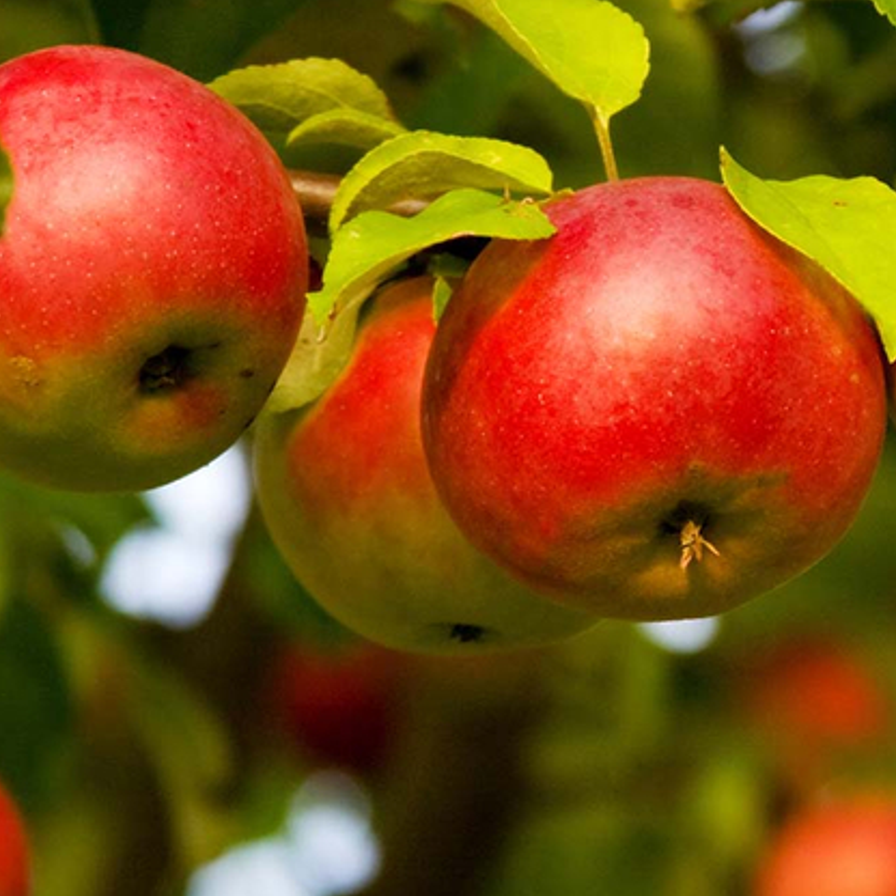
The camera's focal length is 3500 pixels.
Measured from the camera, the apple at [653, 403] is 22.5 in away.
The point at [569, 42] lies at roughly 24.1 in from the camera.
From the lens, the point at [580, 558] is about 23.3 in away.
